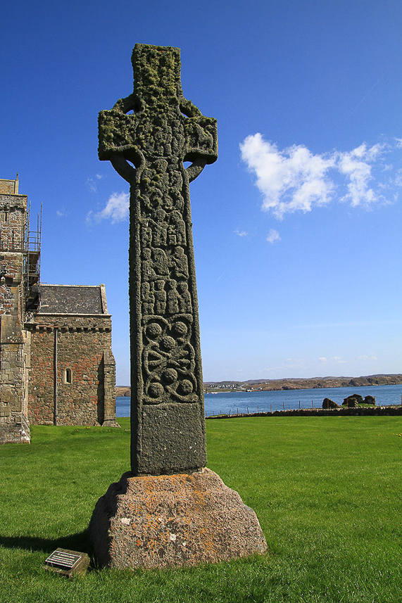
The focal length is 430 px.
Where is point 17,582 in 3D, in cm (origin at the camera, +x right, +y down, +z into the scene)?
(-136, 209, 321)

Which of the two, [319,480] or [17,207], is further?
[17,207]

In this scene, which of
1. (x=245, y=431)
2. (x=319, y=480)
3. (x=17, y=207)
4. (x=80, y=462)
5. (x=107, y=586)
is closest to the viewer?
(x=107, y=586)

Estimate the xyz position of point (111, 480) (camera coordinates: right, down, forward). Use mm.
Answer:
(-1625, 3263, 7887)

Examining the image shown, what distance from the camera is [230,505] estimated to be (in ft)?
12.5

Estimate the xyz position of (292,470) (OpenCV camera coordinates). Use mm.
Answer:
(1765, 3258, 8367)

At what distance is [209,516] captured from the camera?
3.68 metres

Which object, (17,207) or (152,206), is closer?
(152,206)

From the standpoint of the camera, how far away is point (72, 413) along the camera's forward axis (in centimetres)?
2531

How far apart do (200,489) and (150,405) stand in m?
0.88

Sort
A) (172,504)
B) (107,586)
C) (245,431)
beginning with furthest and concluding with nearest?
(245,431) > (172,504) > (107,586)

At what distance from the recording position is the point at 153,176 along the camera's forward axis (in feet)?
15.7

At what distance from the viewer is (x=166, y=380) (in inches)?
169

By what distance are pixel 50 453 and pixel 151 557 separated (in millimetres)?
10603

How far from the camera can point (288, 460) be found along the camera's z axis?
31.6 feet

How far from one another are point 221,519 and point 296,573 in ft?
2.31

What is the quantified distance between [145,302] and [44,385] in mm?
23145

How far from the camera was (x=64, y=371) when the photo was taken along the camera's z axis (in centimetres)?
2573

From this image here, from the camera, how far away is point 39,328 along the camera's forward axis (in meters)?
25.8

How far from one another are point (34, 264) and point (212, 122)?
76.8ft

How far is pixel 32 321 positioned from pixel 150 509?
2396 centimetres

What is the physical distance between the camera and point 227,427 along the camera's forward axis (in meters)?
20.2
